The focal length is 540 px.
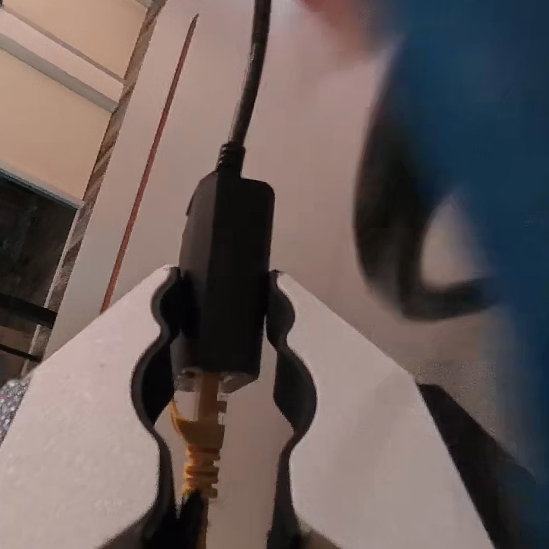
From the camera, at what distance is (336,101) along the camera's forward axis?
0.288m

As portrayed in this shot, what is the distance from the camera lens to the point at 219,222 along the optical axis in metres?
0.138

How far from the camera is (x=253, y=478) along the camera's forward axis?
0.702ft

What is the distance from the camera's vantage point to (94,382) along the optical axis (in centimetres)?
9.0

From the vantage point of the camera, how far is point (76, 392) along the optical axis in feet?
0.287

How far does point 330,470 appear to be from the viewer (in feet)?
0.253

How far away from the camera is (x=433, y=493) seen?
0.075 m

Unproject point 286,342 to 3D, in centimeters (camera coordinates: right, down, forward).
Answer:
(0.2, 1.4, 10.5)

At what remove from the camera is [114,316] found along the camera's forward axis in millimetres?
109

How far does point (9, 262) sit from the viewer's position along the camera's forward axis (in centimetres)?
382.4
